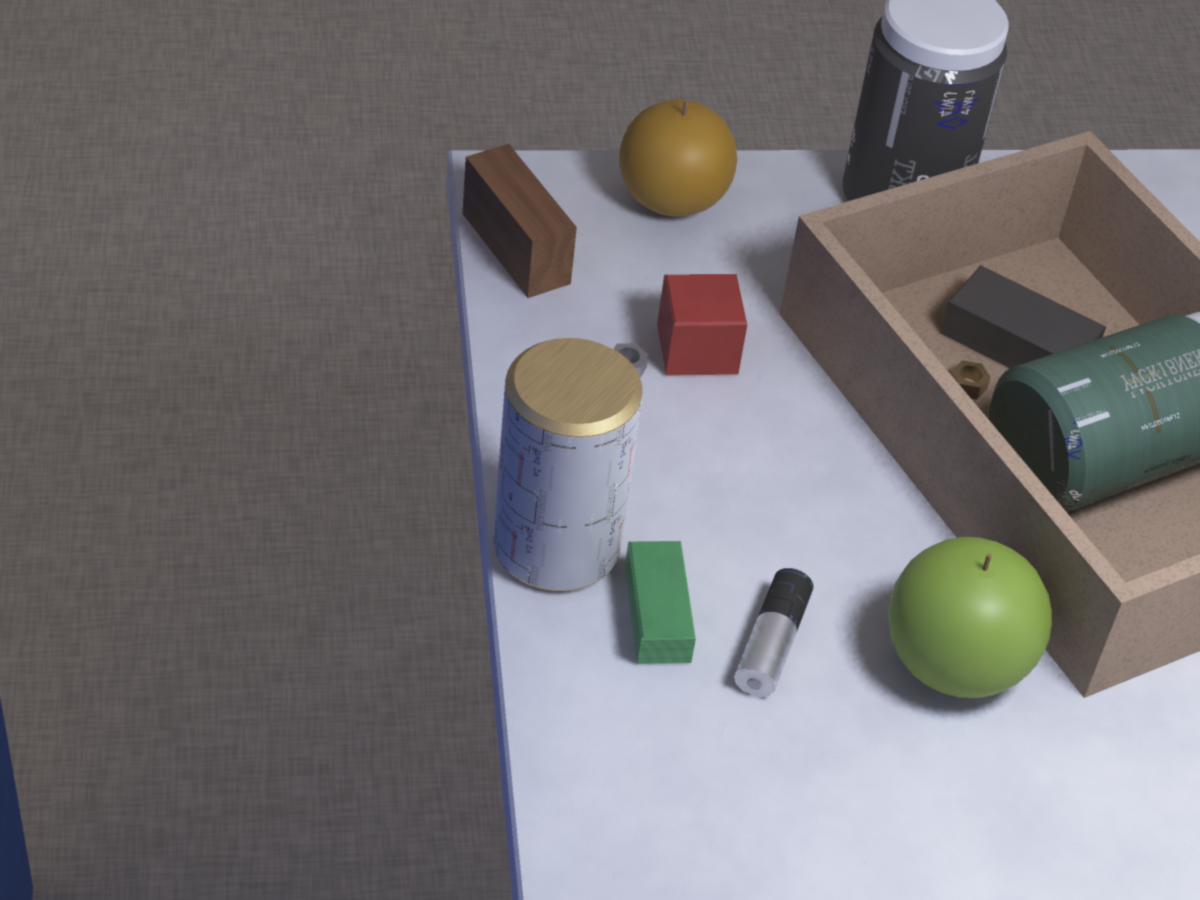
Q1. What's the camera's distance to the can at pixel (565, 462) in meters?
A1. 1.09 m

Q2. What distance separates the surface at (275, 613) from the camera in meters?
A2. 2.17 m

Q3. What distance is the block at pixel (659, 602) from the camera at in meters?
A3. 1.14 m

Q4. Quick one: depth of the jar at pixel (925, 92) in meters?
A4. 1.29 m

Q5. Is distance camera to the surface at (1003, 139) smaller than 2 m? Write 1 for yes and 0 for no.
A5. 0

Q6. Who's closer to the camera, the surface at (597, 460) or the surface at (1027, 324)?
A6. the surface at (597, 460)

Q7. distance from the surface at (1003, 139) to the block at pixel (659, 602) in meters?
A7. 1.75 m

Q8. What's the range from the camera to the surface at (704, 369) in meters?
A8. 1.27 m

